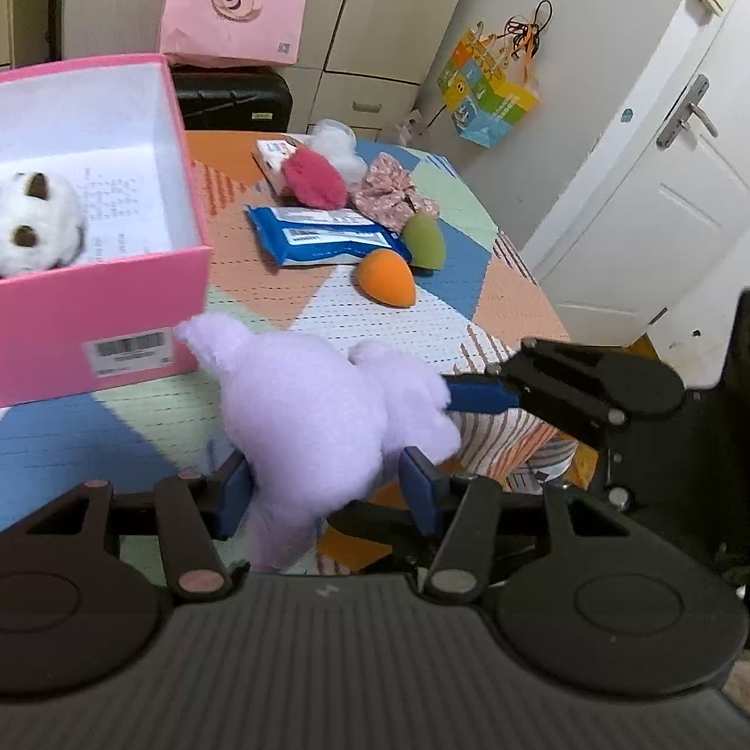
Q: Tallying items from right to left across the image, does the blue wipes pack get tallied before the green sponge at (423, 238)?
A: no
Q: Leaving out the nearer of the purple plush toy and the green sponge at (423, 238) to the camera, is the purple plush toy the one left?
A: no
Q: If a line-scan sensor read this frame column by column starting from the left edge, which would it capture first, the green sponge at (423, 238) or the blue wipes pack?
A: the blue wipes pack
